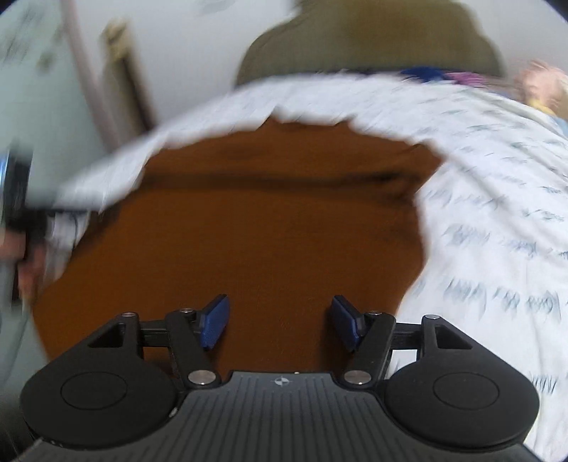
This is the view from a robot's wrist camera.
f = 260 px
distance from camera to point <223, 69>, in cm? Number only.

113.6

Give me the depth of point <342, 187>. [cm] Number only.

24.5

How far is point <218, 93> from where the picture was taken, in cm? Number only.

120.9

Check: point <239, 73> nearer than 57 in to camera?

Yes

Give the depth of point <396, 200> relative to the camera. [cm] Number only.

21.8

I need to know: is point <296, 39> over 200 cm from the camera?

No

